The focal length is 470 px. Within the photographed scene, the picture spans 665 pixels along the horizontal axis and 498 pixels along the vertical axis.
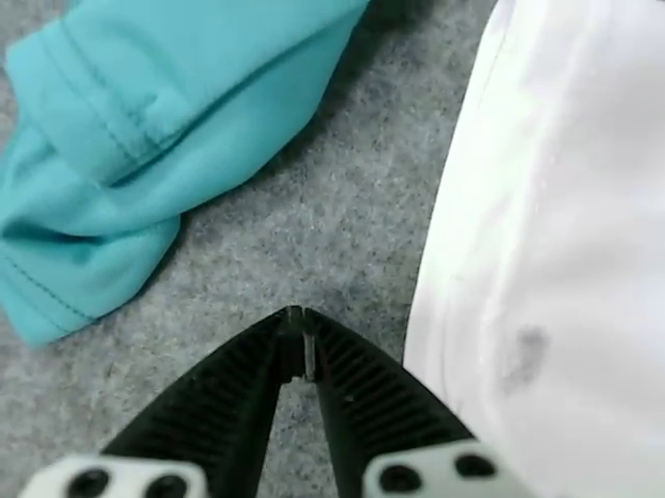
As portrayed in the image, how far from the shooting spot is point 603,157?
0.125m

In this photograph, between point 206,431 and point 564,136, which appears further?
point 564,136

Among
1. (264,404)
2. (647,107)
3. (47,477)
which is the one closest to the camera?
(47,477)

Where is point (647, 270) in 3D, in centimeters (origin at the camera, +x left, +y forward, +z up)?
(-8.6, 12.5, -0.7)

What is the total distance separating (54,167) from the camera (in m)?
0.115

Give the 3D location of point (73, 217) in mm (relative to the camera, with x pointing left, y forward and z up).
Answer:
(63, 120, 6)

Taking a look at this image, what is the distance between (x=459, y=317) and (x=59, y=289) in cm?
10.7

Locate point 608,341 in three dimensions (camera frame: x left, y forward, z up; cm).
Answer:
(-7.7, 12.7, -2.6)

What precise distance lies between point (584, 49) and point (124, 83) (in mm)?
115

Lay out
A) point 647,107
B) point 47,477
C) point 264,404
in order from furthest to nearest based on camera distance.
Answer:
1. point 647,107
2. point 264,404
3. point 47,477

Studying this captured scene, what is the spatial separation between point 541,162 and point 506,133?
0.47 inches

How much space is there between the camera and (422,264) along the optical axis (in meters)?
0.131

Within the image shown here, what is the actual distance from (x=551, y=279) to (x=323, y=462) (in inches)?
3.20

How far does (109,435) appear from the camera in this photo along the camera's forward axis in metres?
0.143

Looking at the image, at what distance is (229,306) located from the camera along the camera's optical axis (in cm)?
13.9

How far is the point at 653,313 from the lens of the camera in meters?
0.125

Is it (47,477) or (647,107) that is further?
(647,107)

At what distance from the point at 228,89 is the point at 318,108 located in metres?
0.037

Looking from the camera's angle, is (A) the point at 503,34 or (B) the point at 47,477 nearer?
(B) the point at 47,477

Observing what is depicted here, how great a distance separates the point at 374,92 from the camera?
13.6cm

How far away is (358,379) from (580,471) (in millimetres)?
76

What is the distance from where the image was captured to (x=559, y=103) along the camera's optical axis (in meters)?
0.125

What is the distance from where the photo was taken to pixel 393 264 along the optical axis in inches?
5.32
